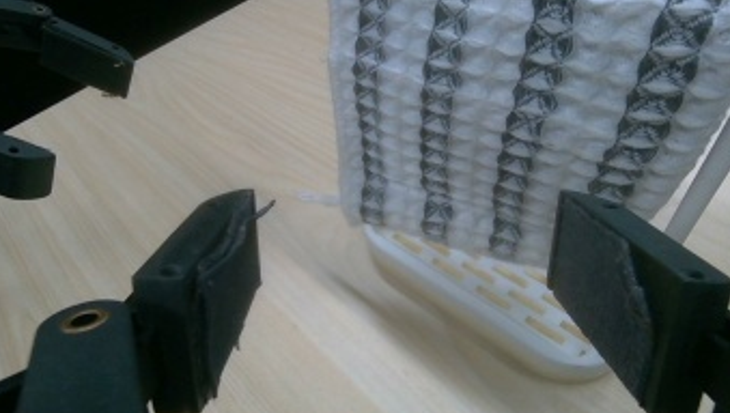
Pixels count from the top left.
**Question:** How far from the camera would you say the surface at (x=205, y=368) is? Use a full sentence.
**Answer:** The estimated depth of the surface at (x=205, y=368) from the camera is 71mm.

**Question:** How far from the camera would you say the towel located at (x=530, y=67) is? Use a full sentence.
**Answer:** The estimated depth of the towel located at (x=530, y=67) from the camera is 148mm.

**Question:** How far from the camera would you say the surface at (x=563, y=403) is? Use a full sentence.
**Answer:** The estimated depth of the surface at (x=563, y=403) from the camera is 241mm.

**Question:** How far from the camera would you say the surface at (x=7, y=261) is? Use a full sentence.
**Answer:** The estimated depth of the surface at (x=7, y=261) from the camera is 352mm.

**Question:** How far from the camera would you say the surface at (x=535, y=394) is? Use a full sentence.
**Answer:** The estimated depth of the surface at (x=535, y=394) from the camera is 246mm.

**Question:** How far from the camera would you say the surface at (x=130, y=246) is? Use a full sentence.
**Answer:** The estimated depth of the surface at (x=130, y=246) from the camera is 345mm.

